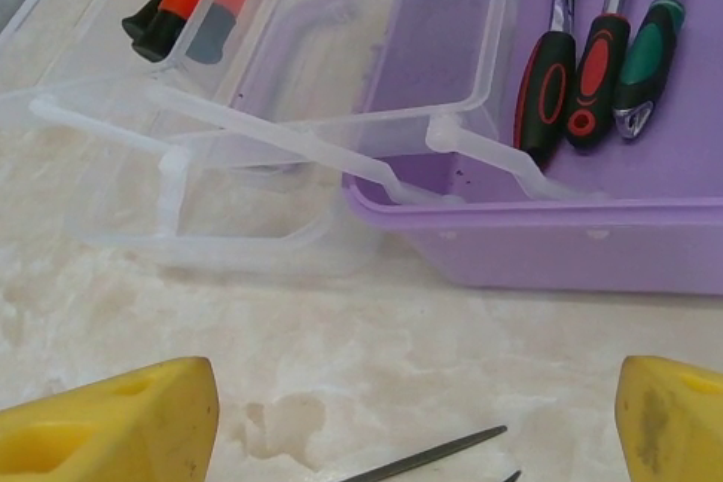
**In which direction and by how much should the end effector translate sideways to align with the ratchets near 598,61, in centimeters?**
Maybe 7.9 centimeters to the right.

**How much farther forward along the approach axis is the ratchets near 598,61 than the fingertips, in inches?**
About 6.9 inches, forward only.

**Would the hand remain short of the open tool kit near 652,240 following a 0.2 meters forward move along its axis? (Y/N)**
N

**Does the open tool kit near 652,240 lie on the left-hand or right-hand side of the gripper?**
For the open tool kit near 652,240, it's right.

